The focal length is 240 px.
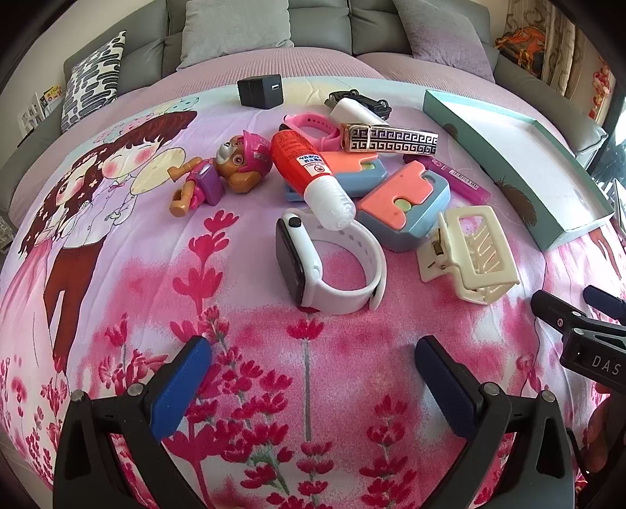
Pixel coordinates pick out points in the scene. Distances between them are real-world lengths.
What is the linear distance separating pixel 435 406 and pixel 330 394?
0.05m

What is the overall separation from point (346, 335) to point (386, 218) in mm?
64

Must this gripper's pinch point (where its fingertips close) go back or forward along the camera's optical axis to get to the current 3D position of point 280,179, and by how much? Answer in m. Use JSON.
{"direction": "forward", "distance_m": 0.033}

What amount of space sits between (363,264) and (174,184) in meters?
0.17

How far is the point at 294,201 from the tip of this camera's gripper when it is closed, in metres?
0.08

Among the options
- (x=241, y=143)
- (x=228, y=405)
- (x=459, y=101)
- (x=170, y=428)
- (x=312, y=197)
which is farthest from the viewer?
(x=459, y=101)

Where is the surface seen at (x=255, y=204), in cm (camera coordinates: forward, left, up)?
(15.1, 3.7, 4.3)

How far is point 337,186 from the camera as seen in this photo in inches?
4.39

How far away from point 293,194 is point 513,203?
0.19 metres

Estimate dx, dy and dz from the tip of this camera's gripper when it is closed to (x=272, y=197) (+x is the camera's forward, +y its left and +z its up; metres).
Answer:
(0.024, 0.026, 0.083)

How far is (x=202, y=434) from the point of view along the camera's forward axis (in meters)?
0.08

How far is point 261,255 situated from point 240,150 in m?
0.07

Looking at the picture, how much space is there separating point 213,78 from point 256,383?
57.2 cm

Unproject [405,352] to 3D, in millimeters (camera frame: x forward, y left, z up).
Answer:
(102, -44, -39)

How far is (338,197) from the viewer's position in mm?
108

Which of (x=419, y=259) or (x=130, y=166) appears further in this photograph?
(x=130, y=166)

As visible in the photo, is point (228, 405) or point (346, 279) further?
point (346, 279)

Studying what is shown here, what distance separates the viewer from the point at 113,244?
0.14 meters

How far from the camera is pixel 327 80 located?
0.29 m

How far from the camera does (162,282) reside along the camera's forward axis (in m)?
0.12

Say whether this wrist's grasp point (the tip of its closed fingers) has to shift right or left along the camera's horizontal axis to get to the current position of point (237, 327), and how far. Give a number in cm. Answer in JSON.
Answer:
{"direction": "left", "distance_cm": 3.6}

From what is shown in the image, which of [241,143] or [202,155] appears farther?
[202,155]

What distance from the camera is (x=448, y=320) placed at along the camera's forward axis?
0.11m

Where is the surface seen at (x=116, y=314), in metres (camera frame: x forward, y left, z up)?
(0.111, 0.122, -0.028)

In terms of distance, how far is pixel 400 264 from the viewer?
127 mm

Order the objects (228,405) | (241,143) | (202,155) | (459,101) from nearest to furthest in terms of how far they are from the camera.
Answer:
(228,405) → (241,143) → (202,155) → (459,101)

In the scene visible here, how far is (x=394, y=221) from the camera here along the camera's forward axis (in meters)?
0.12
